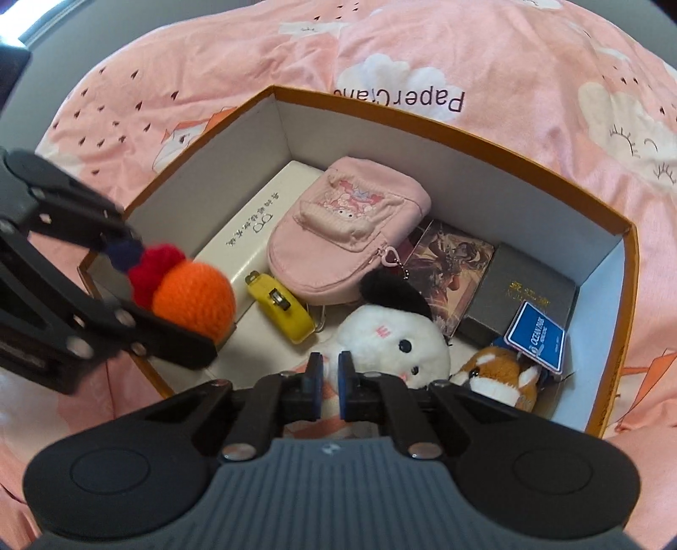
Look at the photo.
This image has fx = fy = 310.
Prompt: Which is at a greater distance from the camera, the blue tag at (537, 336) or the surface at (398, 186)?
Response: surface at (398, 186)

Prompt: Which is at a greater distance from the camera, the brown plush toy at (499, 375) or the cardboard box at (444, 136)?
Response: cardboard box

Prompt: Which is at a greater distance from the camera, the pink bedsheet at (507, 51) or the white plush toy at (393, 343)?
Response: pink bedsheet

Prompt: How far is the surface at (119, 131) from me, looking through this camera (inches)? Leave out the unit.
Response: 13.8

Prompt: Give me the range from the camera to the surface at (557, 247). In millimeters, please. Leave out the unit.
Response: 186

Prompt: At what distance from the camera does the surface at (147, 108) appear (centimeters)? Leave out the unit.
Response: 36.4

